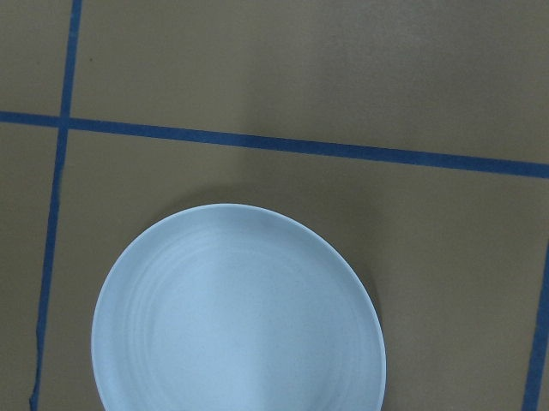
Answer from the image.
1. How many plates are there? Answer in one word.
One
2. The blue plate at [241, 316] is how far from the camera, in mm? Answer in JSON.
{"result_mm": 320}
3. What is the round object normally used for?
Serving or holding food
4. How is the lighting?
Dim, with soft shadows
